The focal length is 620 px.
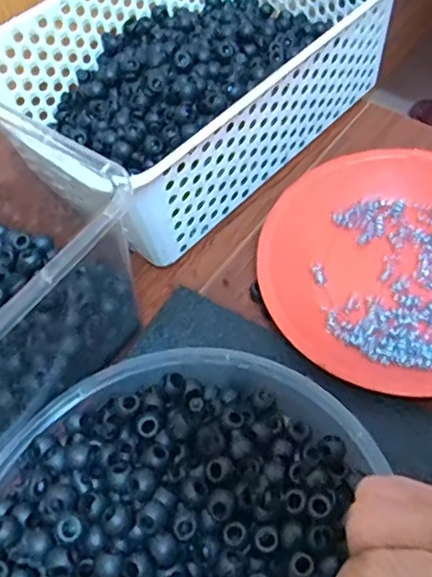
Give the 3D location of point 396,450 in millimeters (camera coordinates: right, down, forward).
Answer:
(109, 97, 371)

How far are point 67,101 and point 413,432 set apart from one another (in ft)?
1.25

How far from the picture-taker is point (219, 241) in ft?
1.56

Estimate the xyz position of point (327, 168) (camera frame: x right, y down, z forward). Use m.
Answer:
(0.085, -0.092, 0.463)

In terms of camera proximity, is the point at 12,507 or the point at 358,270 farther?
the point at 358,270

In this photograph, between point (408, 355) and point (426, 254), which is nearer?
point (408, 355)

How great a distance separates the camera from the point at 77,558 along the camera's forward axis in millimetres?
331

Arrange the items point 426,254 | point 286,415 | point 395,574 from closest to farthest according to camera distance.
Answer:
point 395,574
point 286,415
point 426,254

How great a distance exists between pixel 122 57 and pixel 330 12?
0.633ft

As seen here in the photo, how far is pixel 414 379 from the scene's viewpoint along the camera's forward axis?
377 mm

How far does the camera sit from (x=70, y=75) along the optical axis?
0.52m

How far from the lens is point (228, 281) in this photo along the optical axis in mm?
450

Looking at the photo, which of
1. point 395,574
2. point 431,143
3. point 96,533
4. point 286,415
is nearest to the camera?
point 395,574

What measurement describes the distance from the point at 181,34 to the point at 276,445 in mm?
343

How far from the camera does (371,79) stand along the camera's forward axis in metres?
0.52

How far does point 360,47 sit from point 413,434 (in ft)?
0.96

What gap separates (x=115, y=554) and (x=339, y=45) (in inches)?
14.36

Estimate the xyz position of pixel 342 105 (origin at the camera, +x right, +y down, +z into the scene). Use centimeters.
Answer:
(10.7, -15.5, 50.8)

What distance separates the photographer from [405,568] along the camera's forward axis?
0.722ft

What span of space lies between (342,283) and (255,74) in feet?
0.58

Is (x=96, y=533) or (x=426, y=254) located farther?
(x=426, y=254)

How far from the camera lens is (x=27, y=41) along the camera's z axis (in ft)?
1.59

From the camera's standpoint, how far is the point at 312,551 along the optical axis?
321mm
